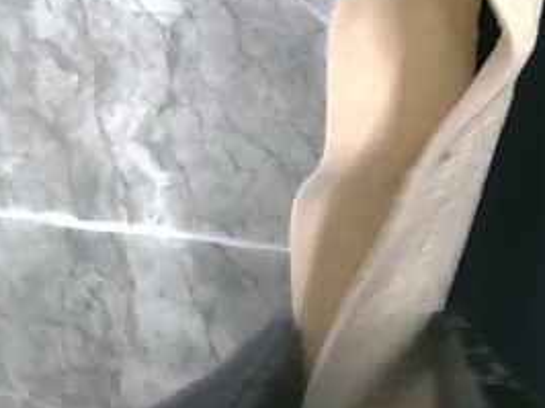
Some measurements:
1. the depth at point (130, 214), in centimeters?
22.2 cm
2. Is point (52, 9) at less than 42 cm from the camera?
Yes
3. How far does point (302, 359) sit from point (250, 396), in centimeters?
2.9 cm
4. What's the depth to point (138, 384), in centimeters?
20.6 cm
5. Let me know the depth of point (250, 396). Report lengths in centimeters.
10.1 cm
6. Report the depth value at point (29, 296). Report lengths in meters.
0.218 m
